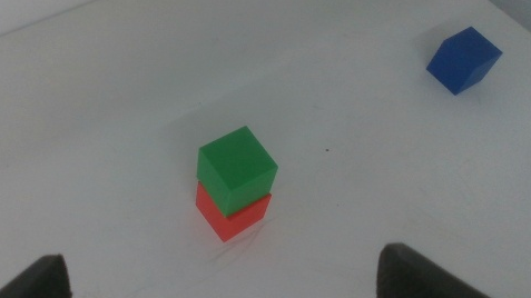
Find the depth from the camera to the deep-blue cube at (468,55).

579mm

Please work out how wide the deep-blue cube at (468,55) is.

62mm

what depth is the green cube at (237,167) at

419mm

